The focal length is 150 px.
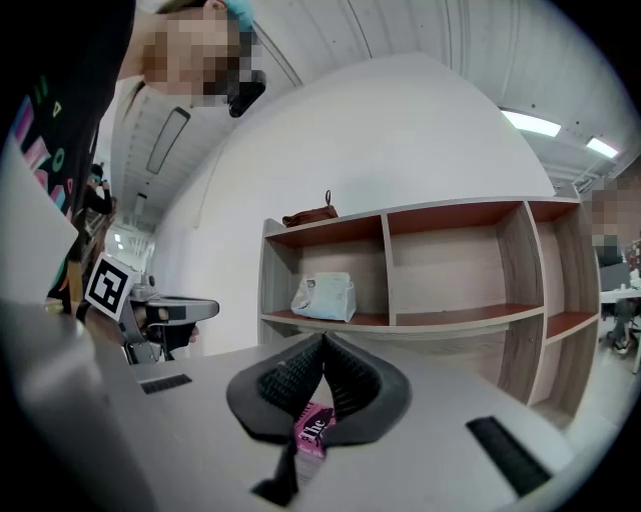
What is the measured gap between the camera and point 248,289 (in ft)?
1.925

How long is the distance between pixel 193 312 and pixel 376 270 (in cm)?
40.3

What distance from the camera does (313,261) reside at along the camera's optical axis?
477 mm

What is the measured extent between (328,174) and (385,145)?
0.742 feet

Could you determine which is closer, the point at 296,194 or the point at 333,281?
the point at 333,281

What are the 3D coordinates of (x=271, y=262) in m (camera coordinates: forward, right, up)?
(0.426, -0.145, -0.023)

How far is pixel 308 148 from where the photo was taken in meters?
0.583

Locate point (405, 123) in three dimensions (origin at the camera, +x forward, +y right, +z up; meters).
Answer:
(0.412, 0.308, 0.487)

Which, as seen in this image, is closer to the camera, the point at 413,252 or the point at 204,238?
the point at 413,252

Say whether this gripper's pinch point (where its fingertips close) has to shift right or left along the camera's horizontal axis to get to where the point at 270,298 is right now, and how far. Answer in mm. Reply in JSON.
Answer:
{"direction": "left", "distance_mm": 136}

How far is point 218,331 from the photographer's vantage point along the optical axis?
0.648m

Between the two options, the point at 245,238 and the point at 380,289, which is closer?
the point at 380,289

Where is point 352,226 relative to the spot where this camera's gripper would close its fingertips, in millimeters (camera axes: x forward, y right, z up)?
(233, 76, 118)

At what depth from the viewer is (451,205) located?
0.225 m

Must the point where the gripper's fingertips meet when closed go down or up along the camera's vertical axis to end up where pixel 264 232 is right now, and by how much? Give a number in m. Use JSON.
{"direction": "up", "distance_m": 0.116}

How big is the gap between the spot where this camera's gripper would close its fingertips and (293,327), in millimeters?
350

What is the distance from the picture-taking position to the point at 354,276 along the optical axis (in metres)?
0.416

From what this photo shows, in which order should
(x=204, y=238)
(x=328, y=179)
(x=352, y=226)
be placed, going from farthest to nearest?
(x=204, y=238) > (x=328, y=179) > (x=352, y=226)

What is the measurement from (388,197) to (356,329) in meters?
0.357

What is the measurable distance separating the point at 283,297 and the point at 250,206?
0.488 meters

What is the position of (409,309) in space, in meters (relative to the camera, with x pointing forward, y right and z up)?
(0.331, 0.215, -0.135)

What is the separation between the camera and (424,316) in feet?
0.913

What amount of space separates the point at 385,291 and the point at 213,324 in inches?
33.86

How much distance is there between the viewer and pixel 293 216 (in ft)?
1.214

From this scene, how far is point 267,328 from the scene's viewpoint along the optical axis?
36.3cm

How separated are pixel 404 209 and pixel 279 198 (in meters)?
0.487

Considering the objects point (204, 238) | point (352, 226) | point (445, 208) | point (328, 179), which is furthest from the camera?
point (204, 238)
